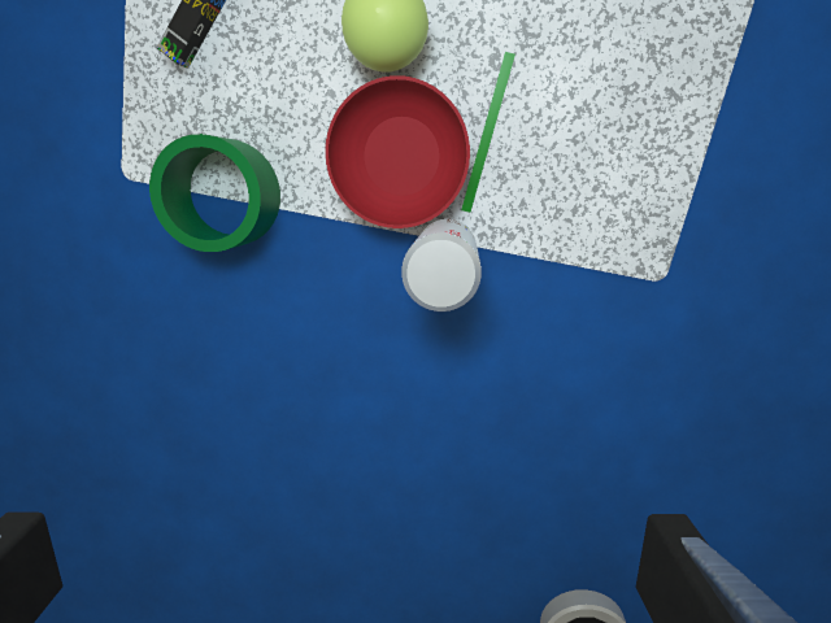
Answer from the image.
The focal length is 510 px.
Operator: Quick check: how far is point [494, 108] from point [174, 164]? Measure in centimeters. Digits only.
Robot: 27.3
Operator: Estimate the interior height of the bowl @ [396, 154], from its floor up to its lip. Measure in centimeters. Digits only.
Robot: 3.3
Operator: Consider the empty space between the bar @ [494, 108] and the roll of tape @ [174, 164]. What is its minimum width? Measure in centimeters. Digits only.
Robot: 16.5
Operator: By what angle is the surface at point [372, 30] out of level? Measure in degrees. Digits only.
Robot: 24
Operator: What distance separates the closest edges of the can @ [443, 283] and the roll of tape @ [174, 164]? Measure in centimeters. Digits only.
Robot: 13.2
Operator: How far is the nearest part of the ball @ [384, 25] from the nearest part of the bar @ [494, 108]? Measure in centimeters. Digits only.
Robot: 6.6
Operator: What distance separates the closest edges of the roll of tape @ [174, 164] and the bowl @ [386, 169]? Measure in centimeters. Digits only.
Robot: 5.6
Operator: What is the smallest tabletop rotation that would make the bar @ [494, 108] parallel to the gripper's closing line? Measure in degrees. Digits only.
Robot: 76
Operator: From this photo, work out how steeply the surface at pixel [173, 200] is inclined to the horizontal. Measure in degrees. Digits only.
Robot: 90
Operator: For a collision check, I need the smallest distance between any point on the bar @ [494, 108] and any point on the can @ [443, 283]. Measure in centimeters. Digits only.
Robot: 1.0
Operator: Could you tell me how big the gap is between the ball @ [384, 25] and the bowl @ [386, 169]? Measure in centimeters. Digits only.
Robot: 0.5
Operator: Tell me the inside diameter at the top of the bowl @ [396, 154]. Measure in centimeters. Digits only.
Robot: 11.3
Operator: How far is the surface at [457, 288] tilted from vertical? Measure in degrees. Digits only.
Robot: 90
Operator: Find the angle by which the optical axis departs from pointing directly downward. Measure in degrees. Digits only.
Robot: 15
